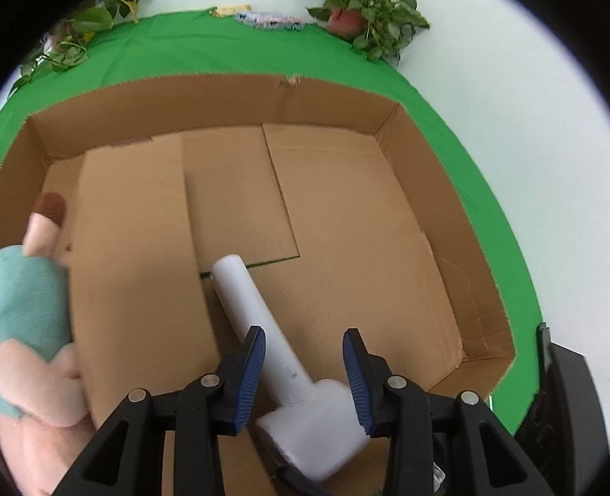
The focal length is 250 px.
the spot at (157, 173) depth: 5.9 in
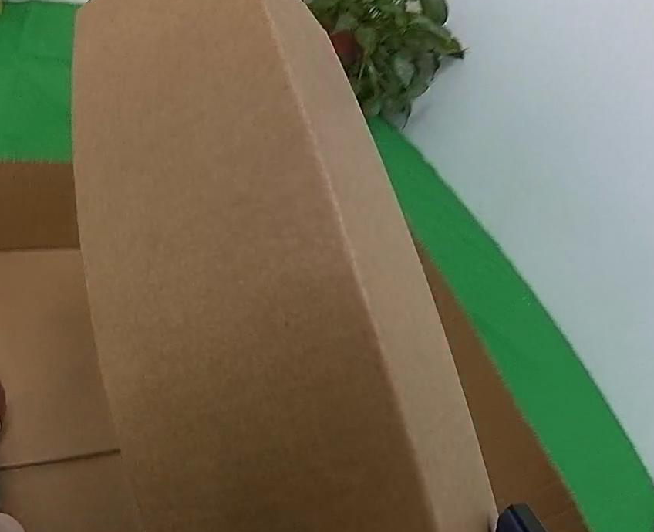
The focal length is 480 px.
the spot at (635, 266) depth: 25.5 in
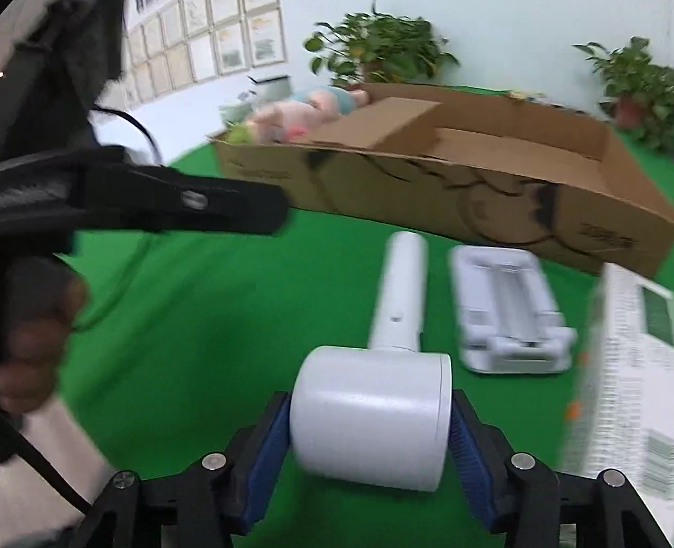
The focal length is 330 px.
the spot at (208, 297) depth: 9.3 in
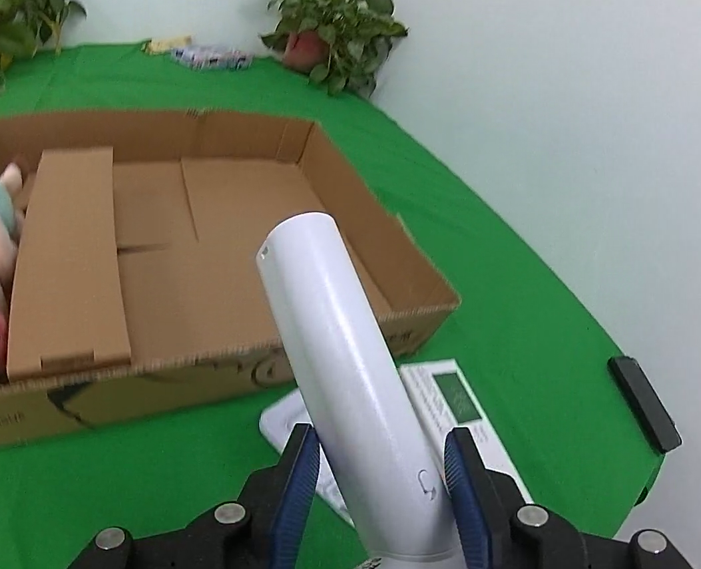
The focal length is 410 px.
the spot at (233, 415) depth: 11.8 in
